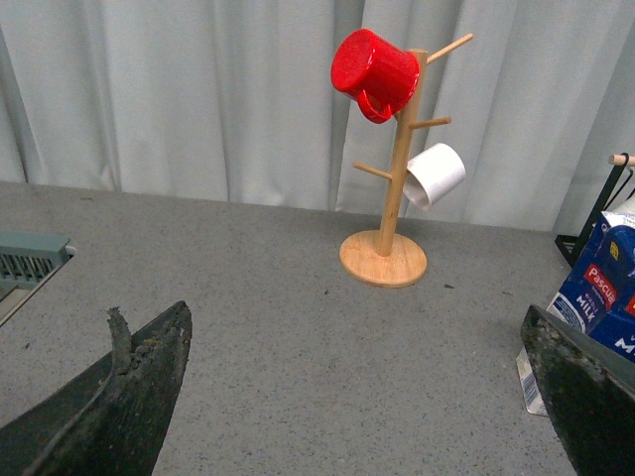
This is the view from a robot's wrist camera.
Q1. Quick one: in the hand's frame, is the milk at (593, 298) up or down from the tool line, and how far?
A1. Down by 14.5 centimeters.

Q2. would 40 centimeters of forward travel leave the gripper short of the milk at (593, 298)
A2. No.

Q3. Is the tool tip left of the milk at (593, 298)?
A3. Yes.

